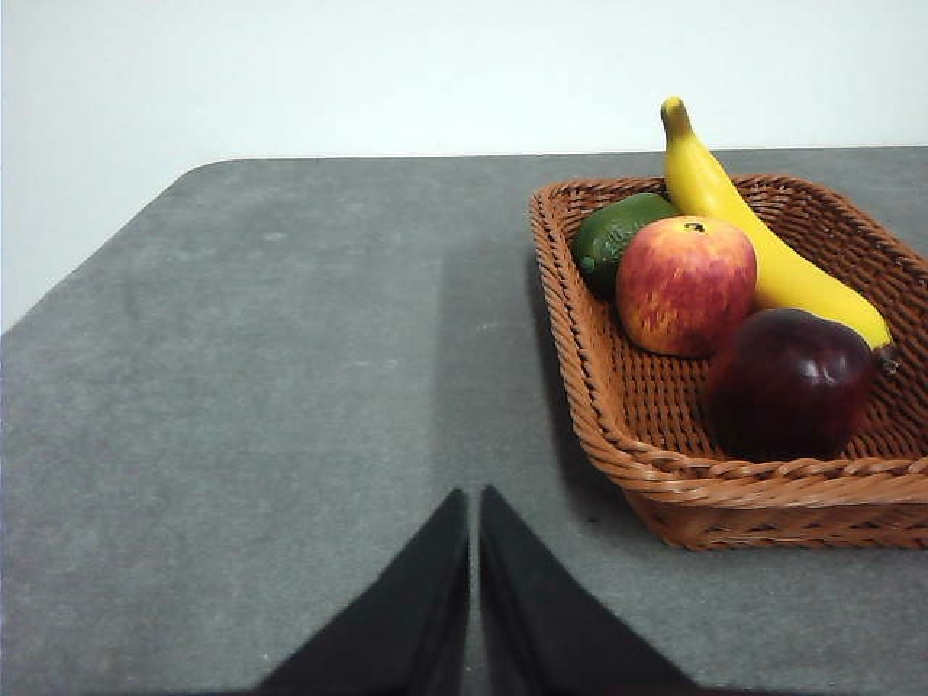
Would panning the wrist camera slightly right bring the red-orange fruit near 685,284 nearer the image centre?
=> yes
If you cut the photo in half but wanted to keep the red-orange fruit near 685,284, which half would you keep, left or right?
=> right
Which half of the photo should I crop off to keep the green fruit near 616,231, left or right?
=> left
